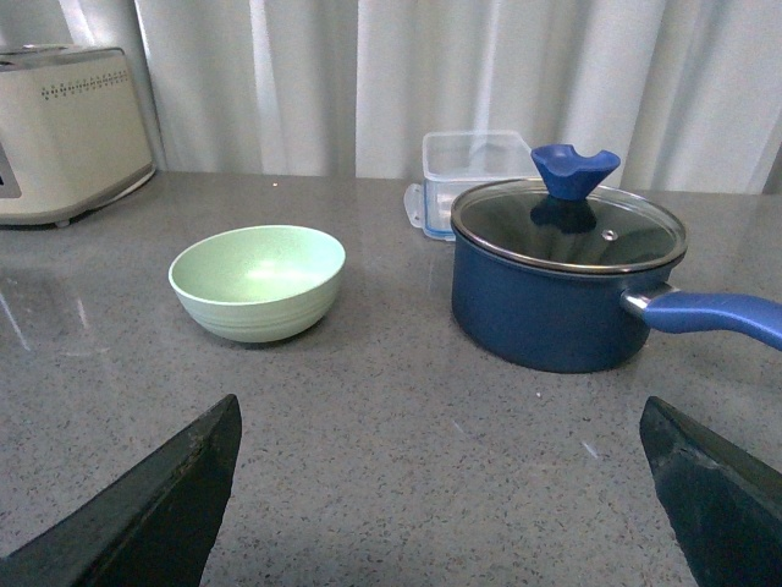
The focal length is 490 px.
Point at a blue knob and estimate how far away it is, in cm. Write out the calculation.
Location: (571, 176)
Edge pixels: (539, 172), (611, 172)
Size in the image = 611 - 539 = 72 px
Actual size: about 4.9 cm
Distance = focal length * actual size / size in the image = 490 * 4.9 / 72 = 33.3 cm
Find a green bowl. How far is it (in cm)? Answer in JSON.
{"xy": [257, 284], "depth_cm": 44.2}
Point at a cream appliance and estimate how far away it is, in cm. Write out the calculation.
Location: (75, 146)
Edge pixels: (77, 47), (77, 214)
Size in the image = 214 - 47 = 167 px
Actual size: about 21.1 cm
Distance = focal length * actual size / size in the image = 490 * 21.1 / 167 = 61.9 cm
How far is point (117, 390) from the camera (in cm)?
34.2
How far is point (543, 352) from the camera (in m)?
0.349
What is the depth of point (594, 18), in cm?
62.1
